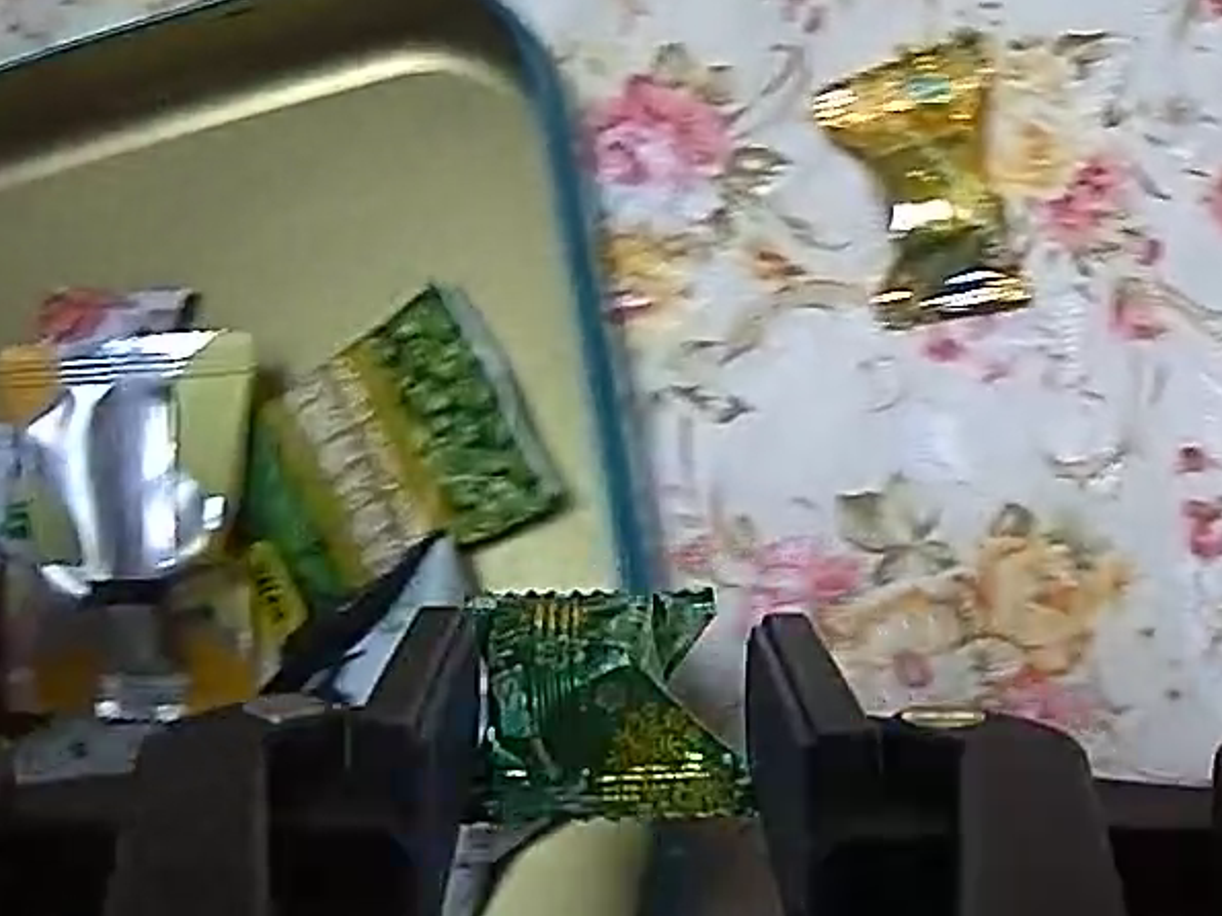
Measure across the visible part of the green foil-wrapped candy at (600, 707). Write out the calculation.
Real size ≈ 2.2 cm
Opposite edges: (588, 592), (612, 820)
Size in pixels = √((612 - 588)² + (820 - 592)²) = 229 px
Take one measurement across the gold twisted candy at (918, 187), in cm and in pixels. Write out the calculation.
Real size ≈ 5.0 cm
Opposite edges: (897, 56), (940, 321)
Size in pixels = √((940 - 897)² + (321 - 56)²) = 268 px
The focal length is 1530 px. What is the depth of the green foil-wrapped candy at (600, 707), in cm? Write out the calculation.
Depth = focal length × real size / size in pixels = 1530 × 2.2 / 229 = 14.7 cm
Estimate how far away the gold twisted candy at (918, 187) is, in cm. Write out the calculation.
Depth = focal length × real size / size in pixels = 1530 × 5.0 / 268 = 28.5 cm
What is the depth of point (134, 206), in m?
0.317
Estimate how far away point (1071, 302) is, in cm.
27.4
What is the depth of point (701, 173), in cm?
29.6
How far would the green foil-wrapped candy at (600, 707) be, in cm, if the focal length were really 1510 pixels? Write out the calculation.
Depth = focal length × real size / size in pixels = 1510 × 2.2 / 229 = 14.5 cm
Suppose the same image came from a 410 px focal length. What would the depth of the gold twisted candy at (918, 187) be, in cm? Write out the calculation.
Depth = focal length × real size / size in pixels = 410 × 5.0 / 268 = 7.6 cm
